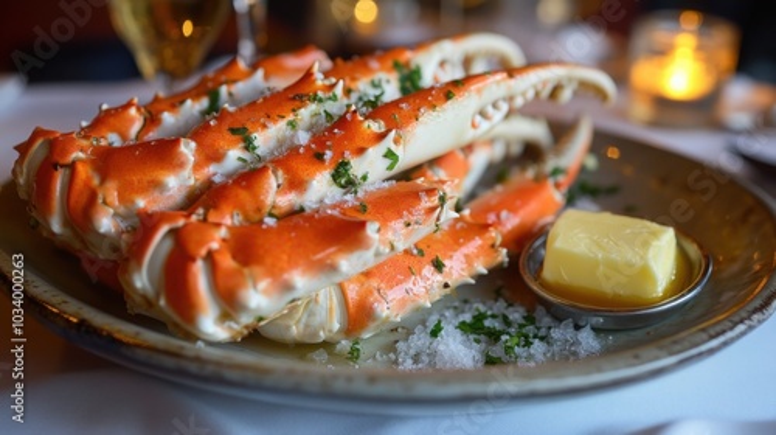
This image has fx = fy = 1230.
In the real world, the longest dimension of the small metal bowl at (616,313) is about 67 mm.
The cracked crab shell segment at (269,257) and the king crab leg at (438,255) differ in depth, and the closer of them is the cracked crab shell segment.
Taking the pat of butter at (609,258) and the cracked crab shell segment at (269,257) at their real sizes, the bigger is the cracked crab shell segment.
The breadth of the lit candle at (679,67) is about 72 mm.
